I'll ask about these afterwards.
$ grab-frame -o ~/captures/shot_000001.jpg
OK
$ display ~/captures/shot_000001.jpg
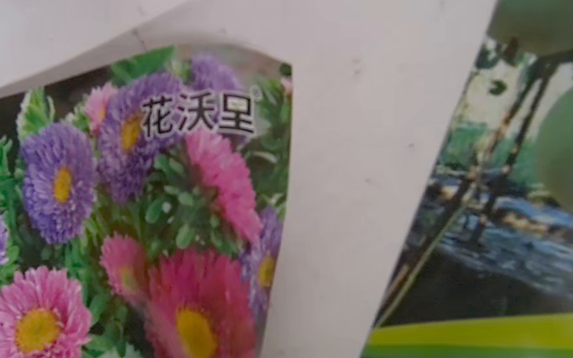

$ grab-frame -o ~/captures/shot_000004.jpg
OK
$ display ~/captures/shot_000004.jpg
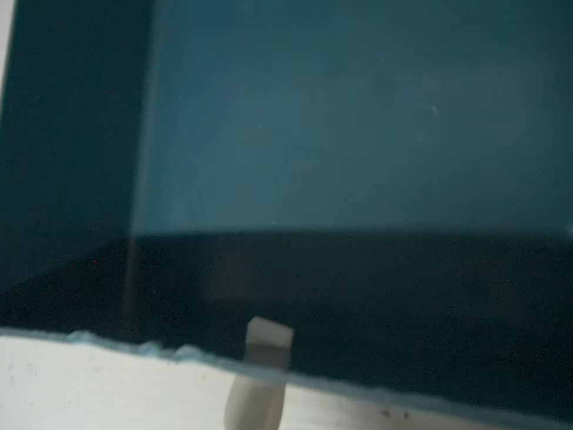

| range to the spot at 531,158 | 11.3 centimetres |
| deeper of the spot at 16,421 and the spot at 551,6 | the spot at 16,421 |
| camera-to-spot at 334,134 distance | 14.0 centimetres |
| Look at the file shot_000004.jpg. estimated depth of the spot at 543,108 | 11.4 centimetres |
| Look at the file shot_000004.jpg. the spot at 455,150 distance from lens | 12.2 centimetres |
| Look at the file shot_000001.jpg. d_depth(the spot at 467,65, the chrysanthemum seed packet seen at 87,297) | 2.7 centimetres |
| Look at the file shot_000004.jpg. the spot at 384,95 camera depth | 13.5 centimetres |
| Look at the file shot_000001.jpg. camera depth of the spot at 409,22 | 12.9 centimetres |
